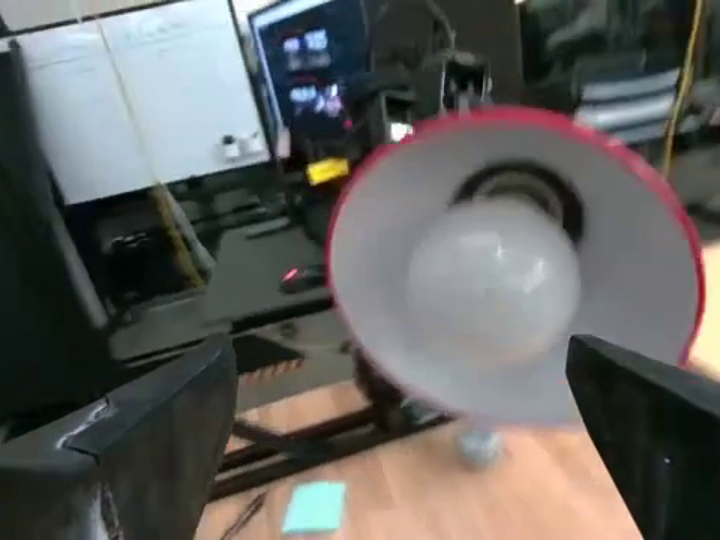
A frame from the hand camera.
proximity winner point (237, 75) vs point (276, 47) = Point (276, 47)
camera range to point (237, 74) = 2.74 metres
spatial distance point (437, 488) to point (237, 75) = 2.63 metres
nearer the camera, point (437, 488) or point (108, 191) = Point (437, 488)
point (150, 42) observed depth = 2.63 metres
